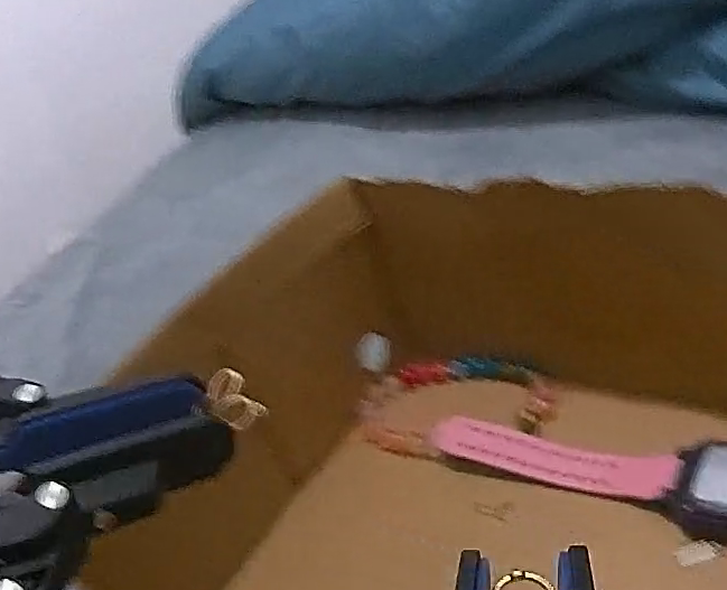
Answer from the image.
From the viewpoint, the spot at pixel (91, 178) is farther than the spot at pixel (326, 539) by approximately 125.0cm.
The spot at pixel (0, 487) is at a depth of 42.8cm.
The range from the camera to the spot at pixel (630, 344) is 28.5cm.
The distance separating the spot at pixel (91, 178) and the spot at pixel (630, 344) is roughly 151.4cm.
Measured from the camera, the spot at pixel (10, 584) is 11.8cm away.
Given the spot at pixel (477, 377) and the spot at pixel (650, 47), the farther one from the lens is the spot at pixel (650, 47).
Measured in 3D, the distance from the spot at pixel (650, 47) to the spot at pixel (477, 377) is 38.5cm.
